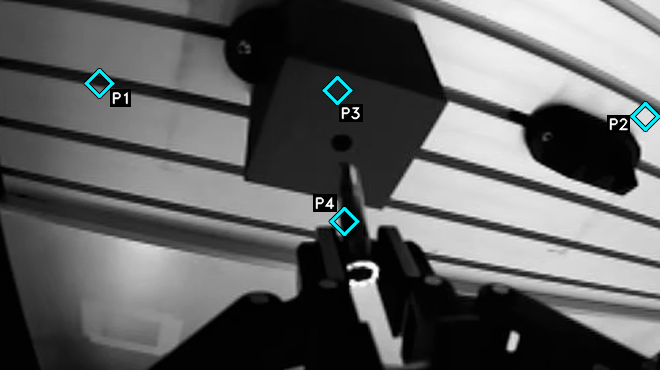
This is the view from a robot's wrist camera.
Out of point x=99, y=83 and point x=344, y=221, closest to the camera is point x=344, y=221.
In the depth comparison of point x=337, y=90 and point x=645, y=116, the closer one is point x=337, y=90.
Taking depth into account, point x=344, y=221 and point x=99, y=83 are 192 mm apart.
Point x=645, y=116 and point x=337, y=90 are 247 mm apart.
